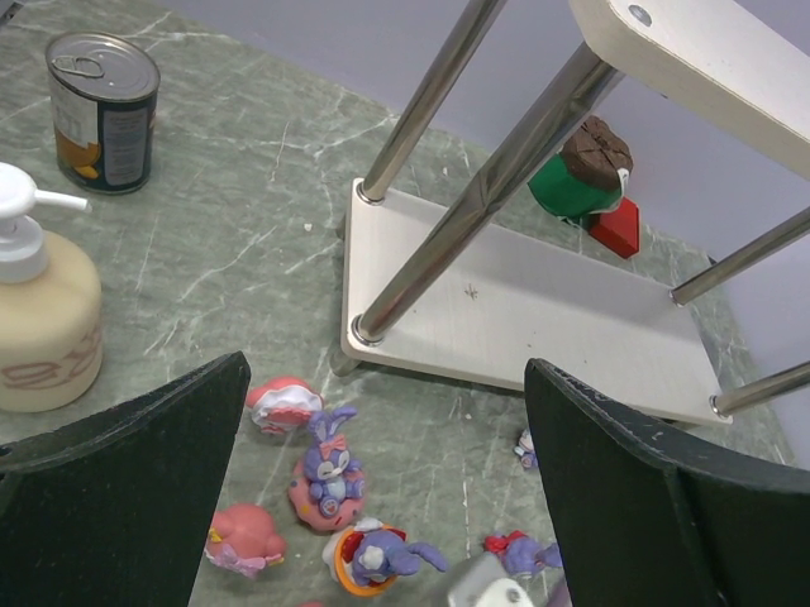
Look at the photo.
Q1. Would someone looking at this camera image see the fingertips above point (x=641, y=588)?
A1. yes

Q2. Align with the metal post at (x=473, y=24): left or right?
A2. right

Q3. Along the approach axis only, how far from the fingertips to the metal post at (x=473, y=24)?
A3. approximately 30.2 centimetres

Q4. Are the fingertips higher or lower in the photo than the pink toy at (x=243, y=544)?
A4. higher

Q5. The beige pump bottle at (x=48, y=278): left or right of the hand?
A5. left

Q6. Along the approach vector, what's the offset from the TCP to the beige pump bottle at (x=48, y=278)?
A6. approximately 9.2 centimetres

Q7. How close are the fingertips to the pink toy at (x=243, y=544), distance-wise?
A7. approximately 22.1 centimetres

